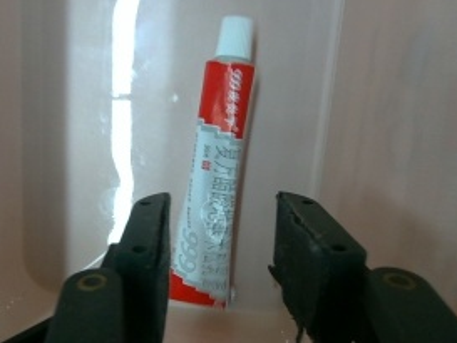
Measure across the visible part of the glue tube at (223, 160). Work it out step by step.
Physical size ≈ 2.2 cm
Opposite edges: (193, 157), (241, 163)
Size in the image = √((241 − 193)² + (163 − 157)²) = 48 px
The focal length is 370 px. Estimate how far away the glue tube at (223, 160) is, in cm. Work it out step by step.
Depth = focal length × physical size ÷ size in the image = 370 × 2.2 ÷ 48 = 17.0 cm
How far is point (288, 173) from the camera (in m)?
0.17
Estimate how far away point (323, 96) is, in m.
0.17
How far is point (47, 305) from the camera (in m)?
0.19
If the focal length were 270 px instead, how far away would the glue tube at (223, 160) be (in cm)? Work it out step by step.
Depth = focal length × physical size ÷ size in the image = 270 × 2.2 ÷ 48 = 12.4 cm
